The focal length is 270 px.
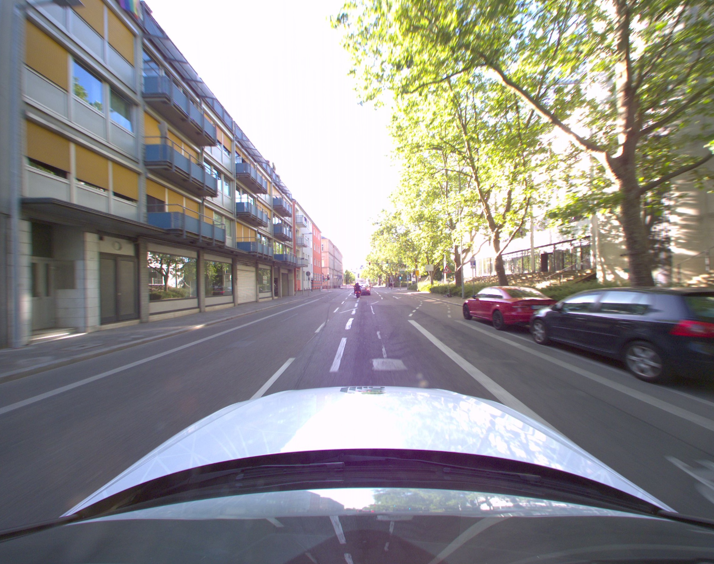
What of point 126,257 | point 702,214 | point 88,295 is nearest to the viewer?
point 88,295

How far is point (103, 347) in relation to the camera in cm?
736

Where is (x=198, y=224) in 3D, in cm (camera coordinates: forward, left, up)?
(1262, 726, 261)

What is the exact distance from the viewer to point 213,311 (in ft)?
53.2

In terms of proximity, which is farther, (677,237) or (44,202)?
(677,237)

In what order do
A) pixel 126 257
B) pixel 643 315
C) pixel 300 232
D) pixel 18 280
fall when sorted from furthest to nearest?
pixel 300 232, pixel 126 257, pixel 18 280, pixel 643 315

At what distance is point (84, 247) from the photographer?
8.85 meters

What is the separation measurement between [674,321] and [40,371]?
11167 millimetres

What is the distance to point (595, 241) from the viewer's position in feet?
67.1

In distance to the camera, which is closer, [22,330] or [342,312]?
[22,330]

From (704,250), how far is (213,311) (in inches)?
1006

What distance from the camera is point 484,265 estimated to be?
48.7 metres

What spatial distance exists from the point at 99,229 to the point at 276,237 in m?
19.5

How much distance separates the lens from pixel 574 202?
412 inches

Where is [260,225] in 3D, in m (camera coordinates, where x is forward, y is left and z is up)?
(22.71, 8.03, 4.60)

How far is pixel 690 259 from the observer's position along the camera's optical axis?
13.7 meters

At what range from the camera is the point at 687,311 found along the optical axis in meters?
4.24

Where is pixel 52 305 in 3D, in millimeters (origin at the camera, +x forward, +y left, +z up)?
(8718, 9639, -743)

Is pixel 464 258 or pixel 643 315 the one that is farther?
pixel 464 258

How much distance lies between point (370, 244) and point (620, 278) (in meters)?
37.9

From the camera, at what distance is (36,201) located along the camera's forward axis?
713 centimetres

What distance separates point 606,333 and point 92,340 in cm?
1265

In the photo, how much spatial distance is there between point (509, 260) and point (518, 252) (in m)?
2.72
